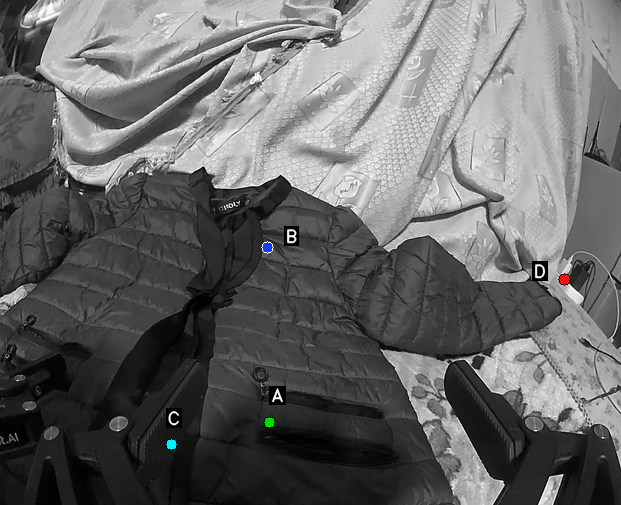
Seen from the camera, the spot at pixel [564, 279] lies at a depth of 579 millimetres.
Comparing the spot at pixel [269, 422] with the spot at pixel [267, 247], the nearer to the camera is the spot at pixel [269, 422].
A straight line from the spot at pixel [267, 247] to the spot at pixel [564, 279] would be 829 millimetres long.
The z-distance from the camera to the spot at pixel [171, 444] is 67 millimetres.
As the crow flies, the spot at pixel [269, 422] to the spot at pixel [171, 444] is 133 millimetres.
